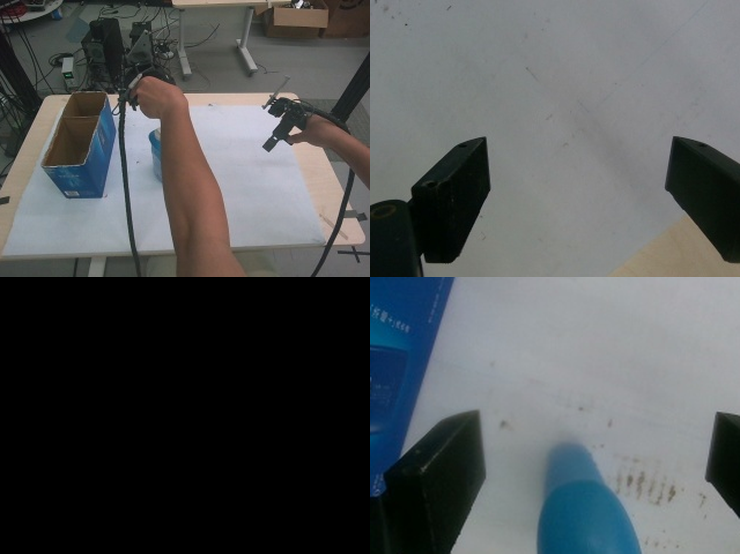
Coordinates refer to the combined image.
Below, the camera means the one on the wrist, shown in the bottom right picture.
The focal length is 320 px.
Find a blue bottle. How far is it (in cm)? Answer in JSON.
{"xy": [587, 529], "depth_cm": 14.9}
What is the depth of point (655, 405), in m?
0.313
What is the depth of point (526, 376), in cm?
30.4
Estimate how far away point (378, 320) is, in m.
0.195
